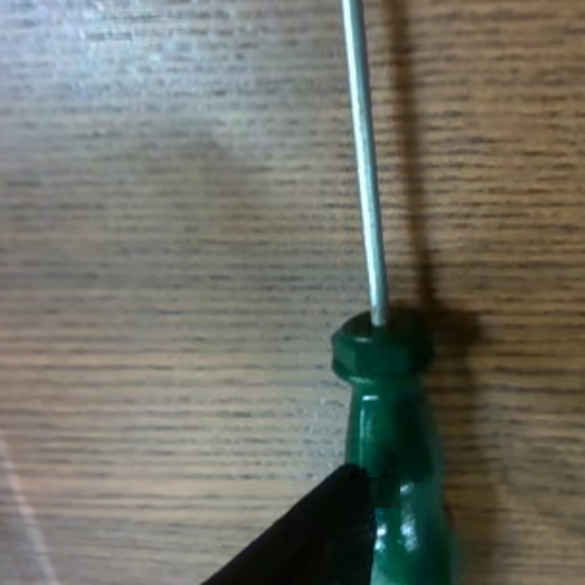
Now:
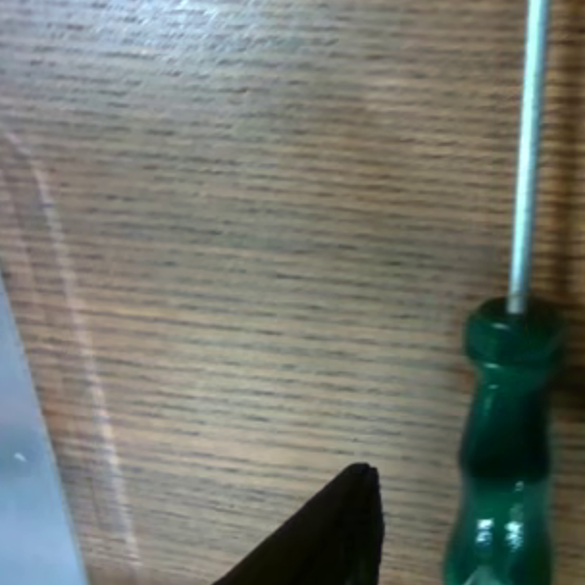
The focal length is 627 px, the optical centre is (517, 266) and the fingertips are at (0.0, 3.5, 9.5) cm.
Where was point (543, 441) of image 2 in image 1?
[426, 445]
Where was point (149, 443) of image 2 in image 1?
[58, 490]
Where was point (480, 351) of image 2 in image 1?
[347, 366]
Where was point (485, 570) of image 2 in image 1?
[381, 577]
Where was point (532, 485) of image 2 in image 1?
[419, 489]
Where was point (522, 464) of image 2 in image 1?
[409, 469]
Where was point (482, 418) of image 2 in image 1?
[362, 430]
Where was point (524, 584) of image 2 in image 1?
out of view
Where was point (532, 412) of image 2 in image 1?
[410, 419]
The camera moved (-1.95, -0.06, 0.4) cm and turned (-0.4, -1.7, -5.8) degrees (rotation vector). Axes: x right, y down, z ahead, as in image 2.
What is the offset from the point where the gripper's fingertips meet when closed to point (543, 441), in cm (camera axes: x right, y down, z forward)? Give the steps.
Same point in image 1: (426, 445)
Lens distortion: small
With the camera's turn undone = (426, 445) rotated by (0.4, 1.7, 5.8) degrees = (428, 430)
Shift in x = 428 - 543 = -115 px
Pixels from centre = 428 - 517 = -89 px
Depth = (focal length · move right - pixels from centre · move ahead) / shift = (627 · (-1.95) - (-89) · 0.4) / (-115) = (-1222.65 - (-35.6)) / (-115) = -1187.05 / (-115) = 10.3 cm
Right of the camera = (x - centre x) · depth / focal length = (543 - 517) · 10.3 / 627 = 0.4 cm
Down from the camera = (y - centre y) · depth / focal length = (441 - 266) · 10.3 / 627 = 2.9 cm
From the fingertips = (right, down, depth) - fingertips = (0.4, 2.9, 10.3) - (0.0, 3.5, 9.5) = (0.4, -0.6, 0.8) cm
Between the fingers? maybe
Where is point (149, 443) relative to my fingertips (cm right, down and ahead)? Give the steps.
Same point in image 1: (58, 490)
Lens distortion: small
With the camera's turn undone = (58, 490) rotated by (0.4, 1.7, 5.8) degrees = (68, 435)
Shift in x = 68 - 149 = -81 px
Pixels from centre = 68 - 517 = -449 px
Depth = (focal length · move right - pixels from centre · move ahead) / shift = (627 · (-1.95) - (-449) · 0.4) / (-81) = (-1222.65 - (-179.6)) / (-81) = -1043.05 / (-81) = 12.9 cm
Right of the camera = (x - centre x) · depth / focal length = (149 - 517) · 12.9 / 627 = -7.6 cm
Down from the camera = (y - centre y) · depth / focal length = (443 - 266) · 12.9 / 627 = 3.6 cm
From the fingertips = (right, down, depth) - fingertips = (-7.6, 3.6, 12.9) - (0.0, 3.5, 9.5) = (-7.6, 0.1, 3.4) cm
Between the fingers? no
